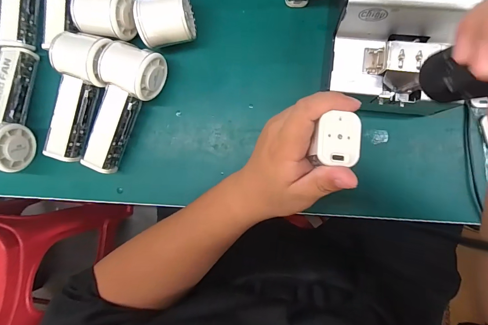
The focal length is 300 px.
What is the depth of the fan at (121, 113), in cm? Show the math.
Endpoints: (139, 48), (101, 173)
Real size ≈ 15.4 cm
Apparent size = sqrt((139 - 101)^2 + (173 - 48)^2) = 131 px
Depth = focal length * real size / apparent size = 300 * 15.4 / 131 = 35.3 cm
